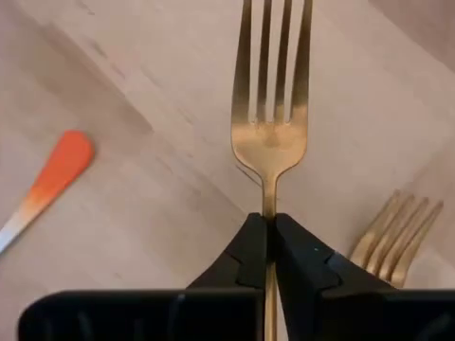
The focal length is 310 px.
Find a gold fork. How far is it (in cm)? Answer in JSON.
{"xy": [389, 245], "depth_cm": 13.7}
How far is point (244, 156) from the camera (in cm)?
10.5
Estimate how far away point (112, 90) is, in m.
0.143
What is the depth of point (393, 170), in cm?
13.8
